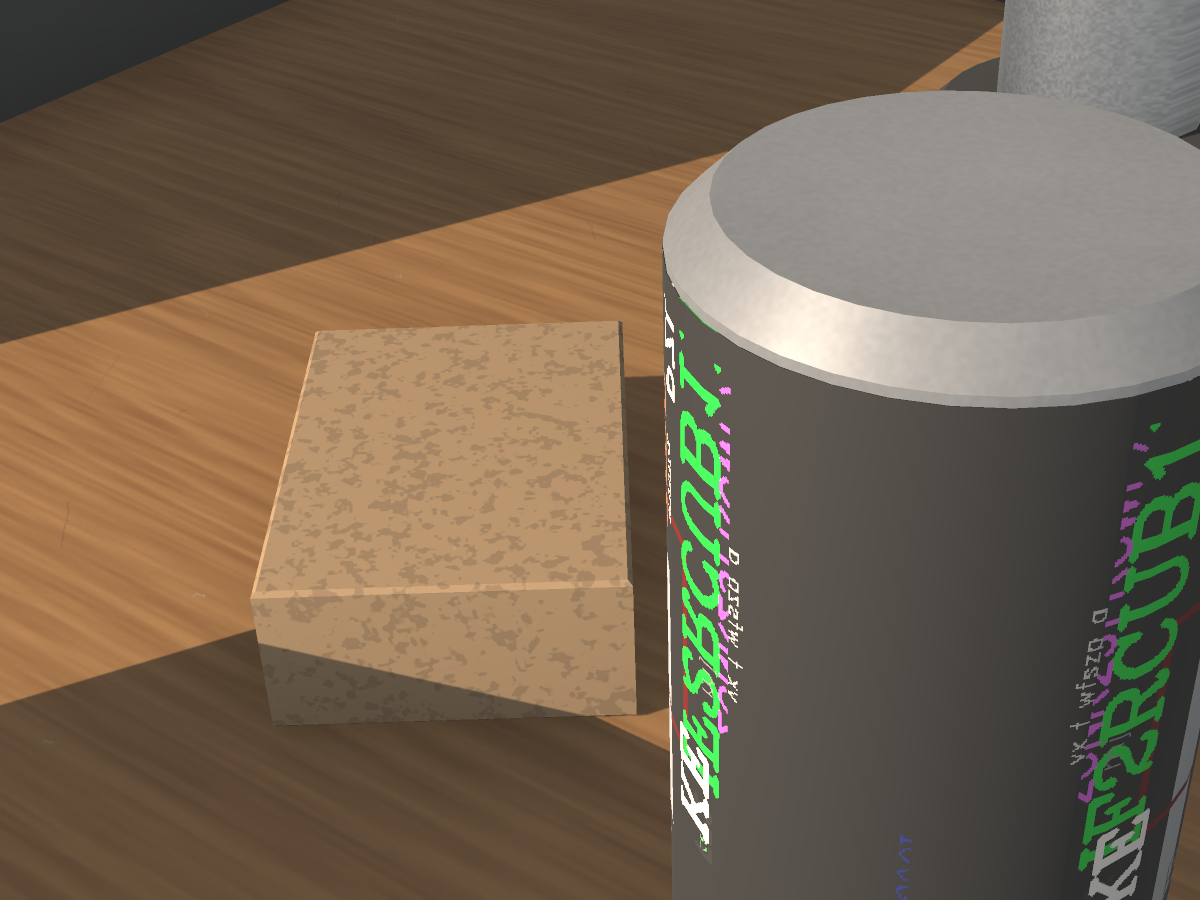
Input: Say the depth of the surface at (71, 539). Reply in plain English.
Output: The surface at (71, 539) lies at roughly 34.4 centimeters from the camera.
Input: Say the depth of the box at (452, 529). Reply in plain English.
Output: The box at (452, 529) lies at roughly 29.5 centimeters from the camera.
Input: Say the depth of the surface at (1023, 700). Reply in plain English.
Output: The surface at (1023, 700) lies at roughly 15.0 centimeters from the camera.
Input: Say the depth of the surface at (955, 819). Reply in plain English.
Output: The surface at (955, 819) lies at roughly 15.7 centimeters from the camera.
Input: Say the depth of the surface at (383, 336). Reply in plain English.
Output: The surface at (383, 336) lies at roughly 34.8 centimeters from the camera.
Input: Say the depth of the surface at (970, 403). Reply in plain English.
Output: The surface at (970, 403) lies at roughly 13.4 centimeters from the camera.
